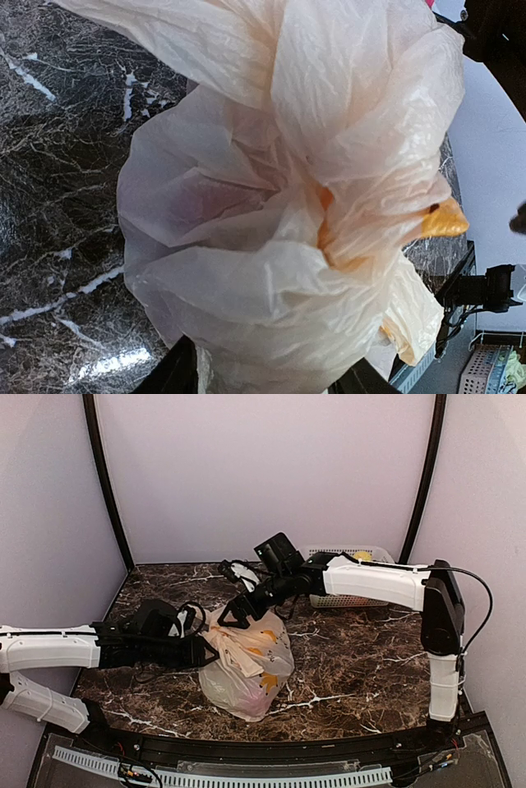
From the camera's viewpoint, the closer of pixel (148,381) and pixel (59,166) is pixel (148,381).
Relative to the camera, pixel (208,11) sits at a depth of 5 centimetres.
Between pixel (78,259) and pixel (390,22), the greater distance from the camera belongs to pixel (78,259).
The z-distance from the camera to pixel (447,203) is 5 centimetres.
